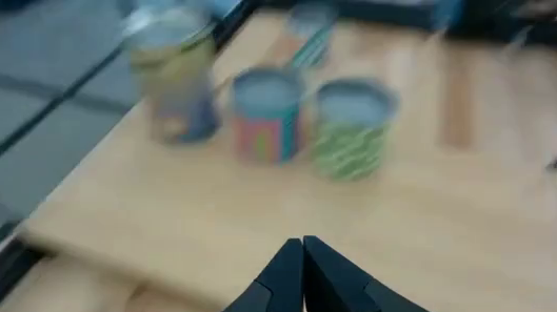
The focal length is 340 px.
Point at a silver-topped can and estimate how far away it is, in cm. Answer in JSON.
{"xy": [167, 30], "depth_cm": 25.0}
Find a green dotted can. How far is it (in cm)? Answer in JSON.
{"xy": [357, 104], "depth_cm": 27.2}
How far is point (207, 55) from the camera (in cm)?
27.8
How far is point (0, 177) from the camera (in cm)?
146.4
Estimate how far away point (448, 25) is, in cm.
52.2
